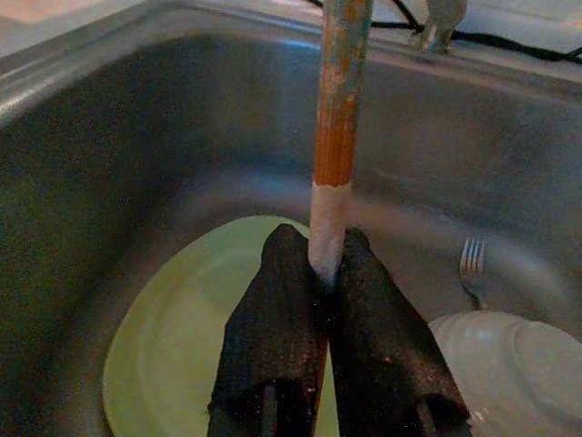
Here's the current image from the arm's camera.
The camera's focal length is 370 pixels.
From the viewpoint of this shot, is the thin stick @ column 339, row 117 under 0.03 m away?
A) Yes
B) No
B
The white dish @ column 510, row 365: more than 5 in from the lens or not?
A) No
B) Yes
B
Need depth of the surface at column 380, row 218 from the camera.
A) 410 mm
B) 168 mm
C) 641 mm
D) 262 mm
A
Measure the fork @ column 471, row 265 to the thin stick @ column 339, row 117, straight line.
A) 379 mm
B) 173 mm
A
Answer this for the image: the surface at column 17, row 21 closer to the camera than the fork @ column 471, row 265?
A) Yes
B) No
A
